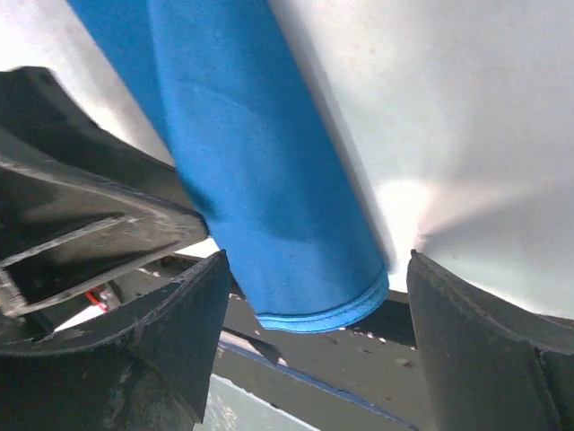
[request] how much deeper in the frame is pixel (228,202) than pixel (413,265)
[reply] Pixel (228,202) sits 2.1 cm further back.
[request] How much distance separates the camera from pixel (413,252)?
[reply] It's about 14.2 cm away.
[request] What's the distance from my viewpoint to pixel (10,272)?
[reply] 16.6 cm, roughly.
